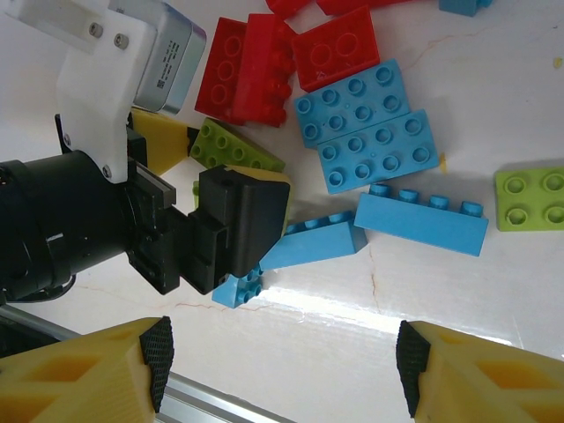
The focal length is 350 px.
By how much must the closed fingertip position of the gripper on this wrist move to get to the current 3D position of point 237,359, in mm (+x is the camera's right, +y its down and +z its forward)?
(-36, 85, 182)

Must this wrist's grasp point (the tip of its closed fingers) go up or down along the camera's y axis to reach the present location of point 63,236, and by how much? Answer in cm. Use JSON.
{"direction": "up", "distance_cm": 2.3}

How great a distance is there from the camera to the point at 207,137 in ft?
0.803

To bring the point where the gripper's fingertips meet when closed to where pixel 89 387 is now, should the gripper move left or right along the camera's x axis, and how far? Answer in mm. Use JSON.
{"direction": "left", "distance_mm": 34}

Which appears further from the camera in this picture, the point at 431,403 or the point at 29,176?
the point at 29,176

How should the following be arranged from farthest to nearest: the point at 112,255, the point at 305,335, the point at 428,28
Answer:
the point at 305,335 → the point at 428,28 → the point at 112,255

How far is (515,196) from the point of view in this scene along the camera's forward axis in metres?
0.176

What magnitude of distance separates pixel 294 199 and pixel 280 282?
0.202 feet

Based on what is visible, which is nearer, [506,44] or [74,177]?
[74,177]

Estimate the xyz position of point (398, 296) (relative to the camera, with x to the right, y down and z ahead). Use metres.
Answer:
(0.074, 0.053, 0.216)

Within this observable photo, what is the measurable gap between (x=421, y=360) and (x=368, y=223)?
0.378ft

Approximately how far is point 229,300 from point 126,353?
0.169 meters

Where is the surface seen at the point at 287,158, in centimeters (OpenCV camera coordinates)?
(0.5, -3.7, 24.1)

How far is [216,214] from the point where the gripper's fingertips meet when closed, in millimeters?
86

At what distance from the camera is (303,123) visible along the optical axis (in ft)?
0.704

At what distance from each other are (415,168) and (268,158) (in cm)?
9.2

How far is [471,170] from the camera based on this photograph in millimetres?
193

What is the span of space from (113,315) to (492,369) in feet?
1.134

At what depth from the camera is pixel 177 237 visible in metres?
0.167

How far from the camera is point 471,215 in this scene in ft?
0.561

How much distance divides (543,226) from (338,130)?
0.117 meters

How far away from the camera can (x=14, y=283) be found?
0.140 meters

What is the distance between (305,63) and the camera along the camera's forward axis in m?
0.208

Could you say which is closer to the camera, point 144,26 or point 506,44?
point 144,26

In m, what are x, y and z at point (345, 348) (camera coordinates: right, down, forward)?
(0.044, 0.093, 0.235)

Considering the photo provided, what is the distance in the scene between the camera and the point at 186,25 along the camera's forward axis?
150mm

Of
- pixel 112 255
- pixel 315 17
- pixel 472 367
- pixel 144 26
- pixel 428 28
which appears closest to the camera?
pixel 472 367
